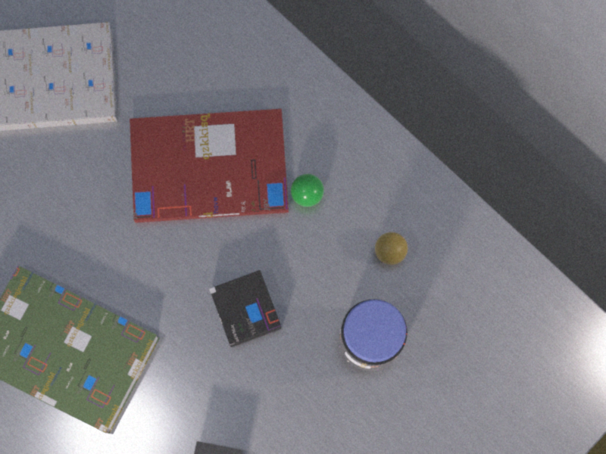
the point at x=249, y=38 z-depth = 5.2 ft
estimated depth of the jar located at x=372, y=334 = 4.5 ft
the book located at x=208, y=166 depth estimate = 5.0 ft
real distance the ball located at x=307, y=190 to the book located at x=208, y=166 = 0.5 ft
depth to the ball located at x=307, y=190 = 4.9 ft
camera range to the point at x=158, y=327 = 4.9 ft
